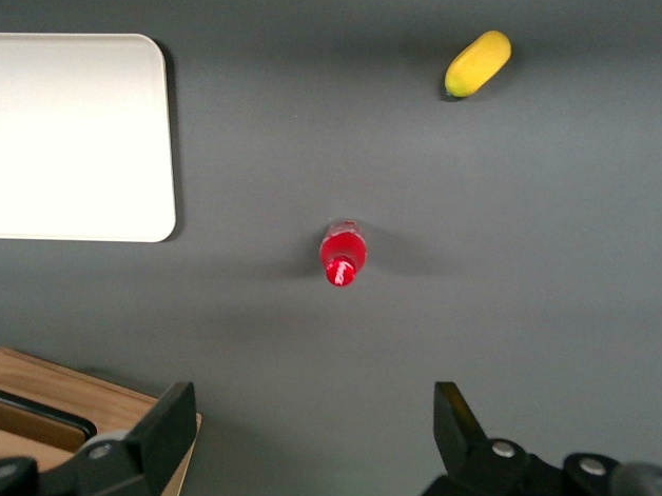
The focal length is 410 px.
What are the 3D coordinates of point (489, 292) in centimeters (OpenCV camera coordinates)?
(22.1, 6.2, 56.2)

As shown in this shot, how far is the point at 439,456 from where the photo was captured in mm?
622

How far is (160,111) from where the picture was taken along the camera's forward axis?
53.2cm

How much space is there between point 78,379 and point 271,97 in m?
0.502

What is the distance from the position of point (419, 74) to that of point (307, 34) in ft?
0.486

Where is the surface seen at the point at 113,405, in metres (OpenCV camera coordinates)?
(-0.310, 0.225, 0.576)

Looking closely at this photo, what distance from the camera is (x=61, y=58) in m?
0.527

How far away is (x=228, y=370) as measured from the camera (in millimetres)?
610

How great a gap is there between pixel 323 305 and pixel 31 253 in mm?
430

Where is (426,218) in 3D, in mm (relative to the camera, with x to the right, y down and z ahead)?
(128, -40, 545)

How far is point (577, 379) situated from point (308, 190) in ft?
1.561

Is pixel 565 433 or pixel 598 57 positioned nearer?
pixel 598 57

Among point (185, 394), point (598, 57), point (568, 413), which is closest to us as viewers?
point (185, 394)

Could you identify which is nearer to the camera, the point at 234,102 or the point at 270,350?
the point at 234,102

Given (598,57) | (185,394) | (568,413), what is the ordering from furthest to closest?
(568,413) > (598,57) > (185,394)

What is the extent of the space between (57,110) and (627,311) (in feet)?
2.711

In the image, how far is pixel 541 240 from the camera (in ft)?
1.780

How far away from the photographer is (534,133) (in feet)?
1.687

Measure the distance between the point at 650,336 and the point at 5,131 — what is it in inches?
36.92

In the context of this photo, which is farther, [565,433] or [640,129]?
[565,433]

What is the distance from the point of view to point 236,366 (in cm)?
60.8

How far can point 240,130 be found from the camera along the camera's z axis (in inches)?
21.03

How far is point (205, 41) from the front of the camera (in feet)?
1.683
